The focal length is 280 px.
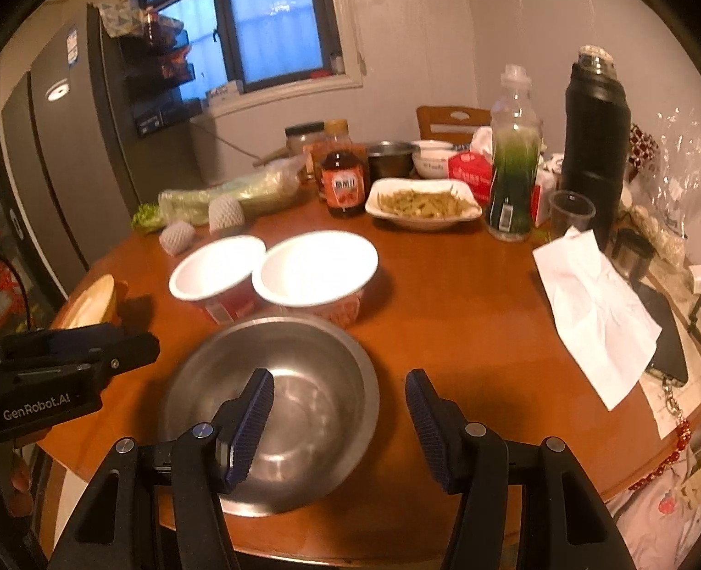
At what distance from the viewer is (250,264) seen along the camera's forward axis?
0.28 meters

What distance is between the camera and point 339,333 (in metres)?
0.19

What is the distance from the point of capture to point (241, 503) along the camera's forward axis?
99 millimetres

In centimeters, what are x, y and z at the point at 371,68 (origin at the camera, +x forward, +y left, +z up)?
(108.8, -11.0, 106.7)

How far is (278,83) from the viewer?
45.61 inches

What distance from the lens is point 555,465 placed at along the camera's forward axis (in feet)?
0.17

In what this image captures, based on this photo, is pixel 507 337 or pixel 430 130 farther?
pixel 430 130

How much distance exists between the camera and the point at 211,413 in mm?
178

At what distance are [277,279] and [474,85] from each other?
1.53m

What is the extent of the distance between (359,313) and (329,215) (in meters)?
0.24

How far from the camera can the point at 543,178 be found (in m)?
0.33

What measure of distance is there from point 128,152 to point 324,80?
0.95 meters

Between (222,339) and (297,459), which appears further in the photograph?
(222,339)

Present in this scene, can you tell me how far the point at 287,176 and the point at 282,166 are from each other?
19 millimetres

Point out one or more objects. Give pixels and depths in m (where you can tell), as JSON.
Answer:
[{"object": "white paper", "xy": [594, 308]}, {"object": "steel bowl", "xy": [296, 399], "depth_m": 0.195}, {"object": "green bottle", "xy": [512, 169], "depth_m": 0.283}, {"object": "round wooden table", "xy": [463, 308], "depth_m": 0.254}, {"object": "black flask", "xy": [594, 138]}]

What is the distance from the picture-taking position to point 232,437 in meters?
0.07

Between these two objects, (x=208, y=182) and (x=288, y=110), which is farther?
(x=208, y=182)

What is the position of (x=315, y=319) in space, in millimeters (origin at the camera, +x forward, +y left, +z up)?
(200, 25, -25)
